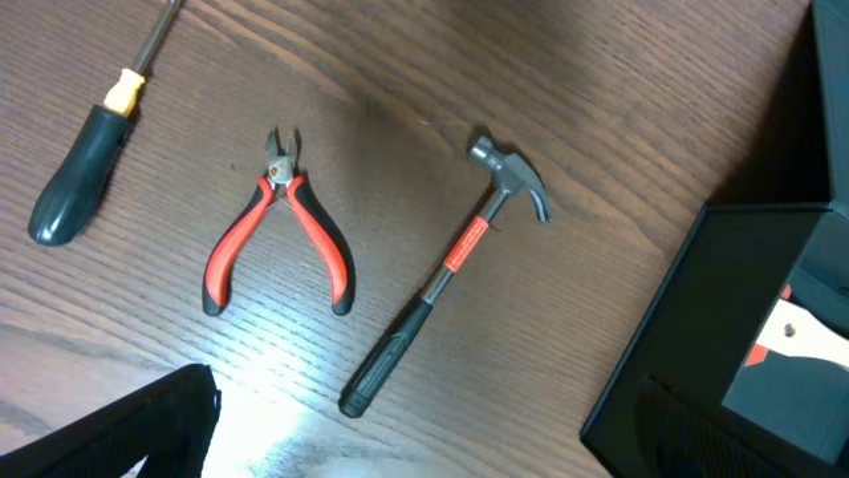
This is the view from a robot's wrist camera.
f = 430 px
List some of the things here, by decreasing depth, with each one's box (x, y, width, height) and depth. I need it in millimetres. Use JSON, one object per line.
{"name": "claw hammer", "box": [338, 135, 213, 283], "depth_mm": 257}
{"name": "red and black pliers", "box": [202, 129, 152, 187], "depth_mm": 240}
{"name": "screwdriver", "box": [28, 0, 154, 246], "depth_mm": 217}
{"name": "black box", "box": [581, 0, 268, 478], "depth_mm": 81}

